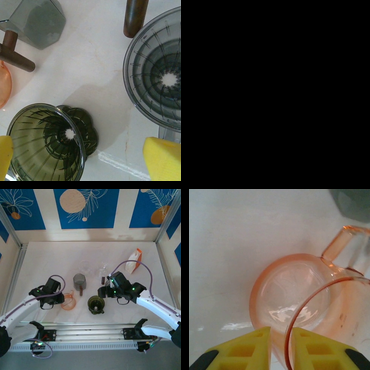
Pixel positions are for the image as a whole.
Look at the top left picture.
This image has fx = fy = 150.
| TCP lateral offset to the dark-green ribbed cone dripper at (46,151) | left by 4.4 centimeters |
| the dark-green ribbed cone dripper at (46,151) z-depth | 21.3 centimeters |
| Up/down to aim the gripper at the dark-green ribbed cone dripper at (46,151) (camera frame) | down |
